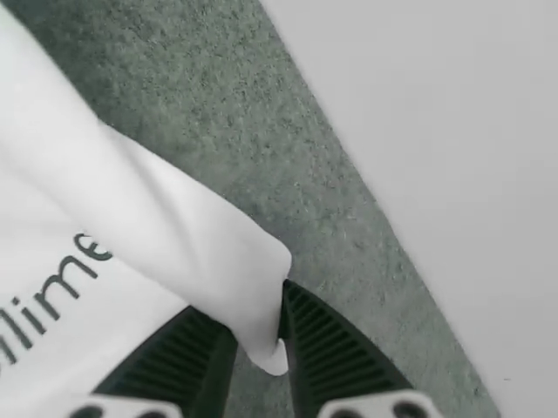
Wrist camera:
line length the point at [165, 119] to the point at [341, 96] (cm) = 13.1
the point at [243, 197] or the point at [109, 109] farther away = point at [243, 197]
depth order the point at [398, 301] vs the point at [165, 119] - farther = point at [398, 301]
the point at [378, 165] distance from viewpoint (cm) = 30.3
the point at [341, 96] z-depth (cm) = 28.2
